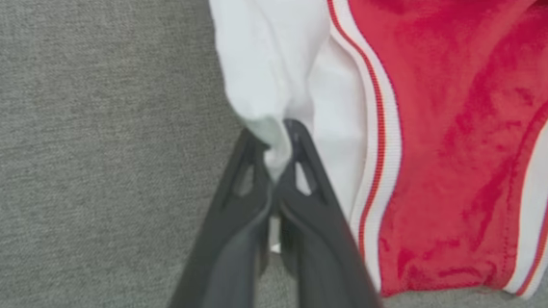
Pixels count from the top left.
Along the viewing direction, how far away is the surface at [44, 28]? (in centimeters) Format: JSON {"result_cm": 16.4}
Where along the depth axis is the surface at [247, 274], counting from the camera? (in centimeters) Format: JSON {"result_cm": 7.1}
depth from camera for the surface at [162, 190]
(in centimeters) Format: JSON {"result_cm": 16.8}
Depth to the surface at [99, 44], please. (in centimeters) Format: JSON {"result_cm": 16.8}
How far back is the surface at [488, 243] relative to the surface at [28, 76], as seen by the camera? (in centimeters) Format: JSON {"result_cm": 3.8}
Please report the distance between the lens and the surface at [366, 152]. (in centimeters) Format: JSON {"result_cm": 17.9}
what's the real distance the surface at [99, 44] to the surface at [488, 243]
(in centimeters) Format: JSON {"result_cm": 17.2}
